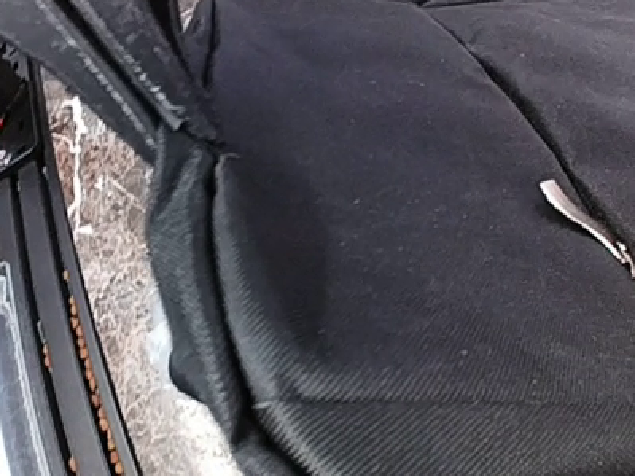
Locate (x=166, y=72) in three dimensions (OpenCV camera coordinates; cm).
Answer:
(-2.9, -3.2, 9.9)

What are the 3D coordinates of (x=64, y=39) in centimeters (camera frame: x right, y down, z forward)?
(-4.9, -3.9, 9.3)

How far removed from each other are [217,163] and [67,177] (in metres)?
0.354

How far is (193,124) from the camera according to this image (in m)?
0.103

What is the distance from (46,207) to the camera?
0.393 meters

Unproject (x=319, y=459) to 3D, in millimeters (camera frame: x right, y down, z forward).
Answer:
(1, 31, 72)

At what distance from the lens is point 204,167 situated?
9.8 cm

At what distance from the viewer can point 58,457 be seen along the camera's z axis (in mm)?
286

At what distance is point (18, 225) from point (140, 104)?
356 mm

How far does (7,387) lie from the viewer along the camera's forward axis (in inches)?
12.36

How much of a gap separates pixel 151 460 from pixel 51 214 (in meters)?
0.217

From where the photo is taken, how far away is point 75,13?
0.307 feet

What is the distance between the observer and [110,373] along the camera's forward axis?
0.309 metres

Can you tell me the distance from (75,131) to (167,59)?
37.9 centimetres

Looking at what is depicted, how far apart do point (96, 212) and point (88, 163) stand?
0.054 m

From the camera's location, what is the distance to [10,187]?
414 mm

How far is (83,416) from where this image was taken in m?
0.298
